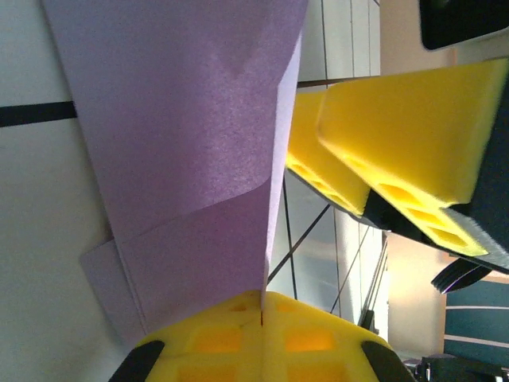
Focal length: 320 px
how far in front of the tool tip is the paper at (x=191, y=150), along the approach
25 mm
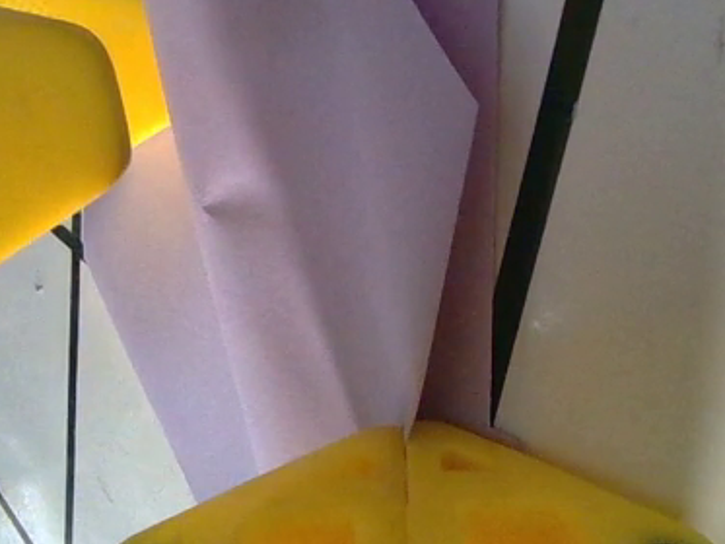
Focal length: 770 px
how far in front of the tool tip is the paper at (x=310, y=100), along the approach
17 mm
